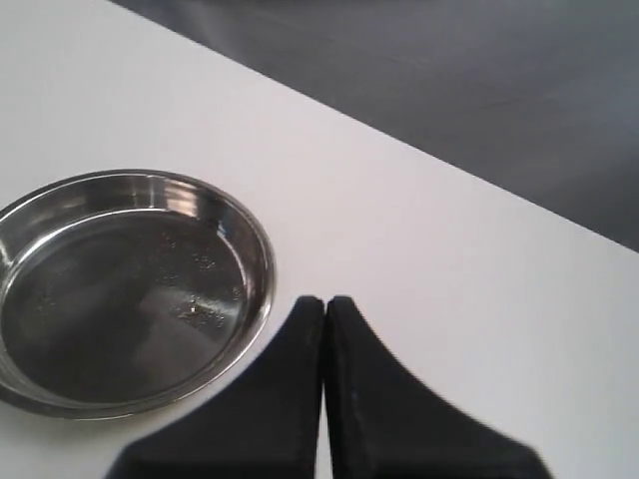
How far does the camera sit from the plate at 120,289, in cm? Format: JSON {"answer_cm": 41.0}
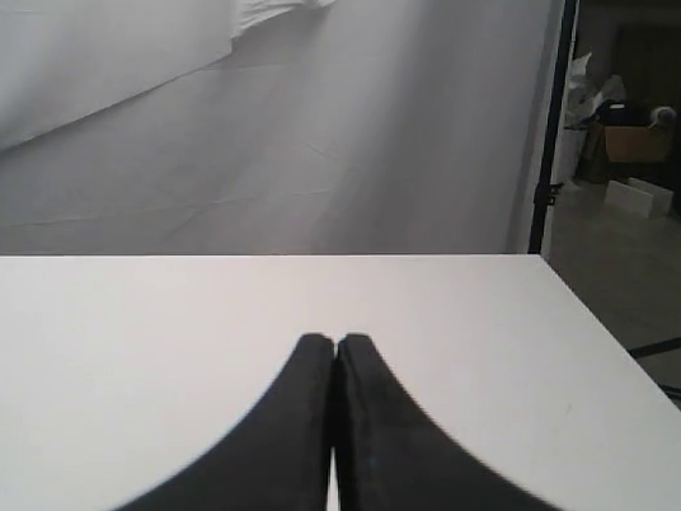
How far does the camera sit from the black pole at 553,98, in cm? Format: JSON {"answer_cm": 111.6}
